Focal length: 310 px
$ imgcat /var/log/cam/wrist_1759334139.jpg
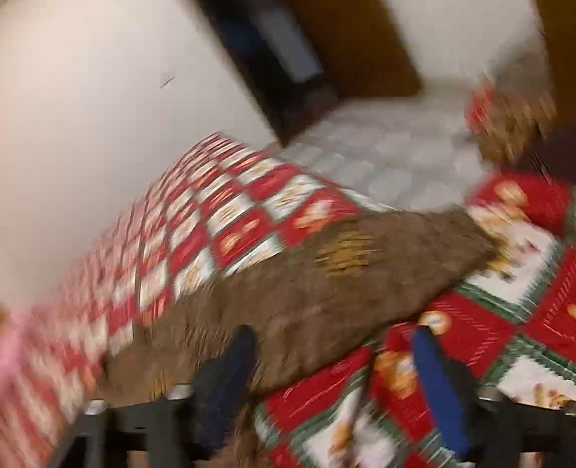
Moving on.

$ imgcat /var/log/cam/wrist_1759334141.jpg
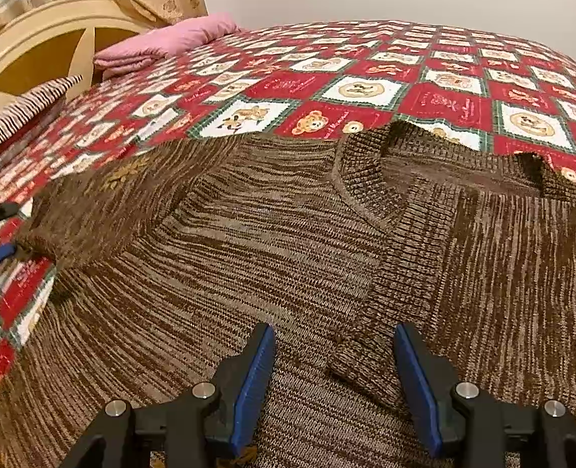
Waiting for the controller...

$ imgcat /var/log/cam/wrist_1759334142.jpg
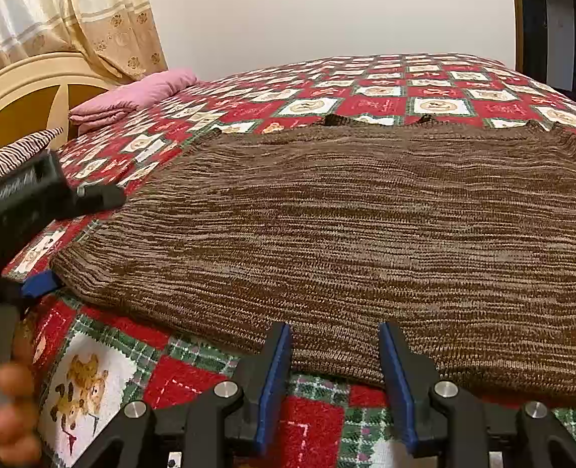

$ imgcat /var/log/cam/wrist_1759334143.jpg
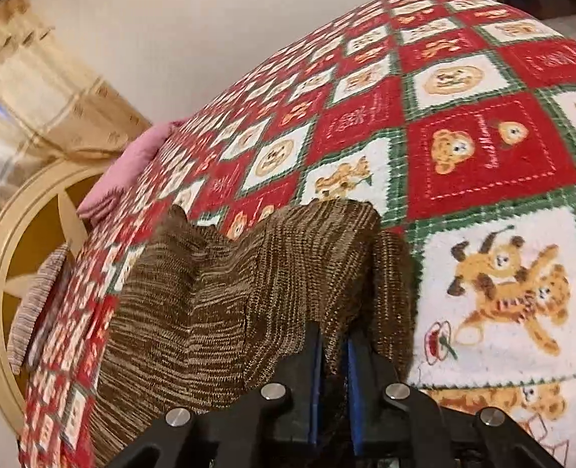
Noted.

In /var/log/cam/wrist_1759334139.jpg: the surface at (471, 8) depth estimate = 43.2 inches
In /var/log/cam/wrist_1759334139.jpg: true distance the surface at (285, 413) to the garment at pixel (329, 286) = 4.6 inches
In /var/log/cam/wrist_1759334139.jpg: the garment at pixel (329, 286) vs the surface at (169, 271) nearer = the garment at pixel (329, 286)
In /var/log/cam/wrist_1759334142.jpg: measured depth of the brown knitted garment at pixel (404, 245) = 5.8 inches
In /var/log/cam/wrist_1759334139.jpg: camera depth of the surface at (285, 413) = 8.3 inches
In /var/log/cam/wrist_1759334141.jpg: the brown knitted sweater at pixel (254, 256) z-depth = 6.3 inches
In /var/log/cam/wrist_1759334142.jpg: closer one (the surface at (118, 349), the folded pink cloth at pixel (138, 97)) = the surface at (118, 349)
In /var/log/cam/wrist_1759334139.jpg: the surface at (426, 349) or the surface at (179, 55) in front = the surface at (426, 349)
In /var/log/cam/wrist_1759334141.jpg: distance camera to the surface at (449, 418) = 2.3 inches
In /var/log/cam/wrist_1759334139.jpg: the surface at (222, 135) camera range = 45.7 inches
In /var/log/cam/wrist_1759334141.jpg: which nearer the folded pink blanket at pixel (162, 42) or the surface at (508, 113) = the surface at (508, 113)
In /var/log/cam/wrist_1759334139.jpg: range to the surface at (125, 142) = 76.1 inches
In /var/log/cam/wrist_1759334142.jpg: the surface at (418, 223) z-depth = 6.1 inches
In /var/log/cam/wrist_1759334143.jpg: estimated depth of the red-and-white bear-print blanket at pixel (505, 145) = 5.2 inches
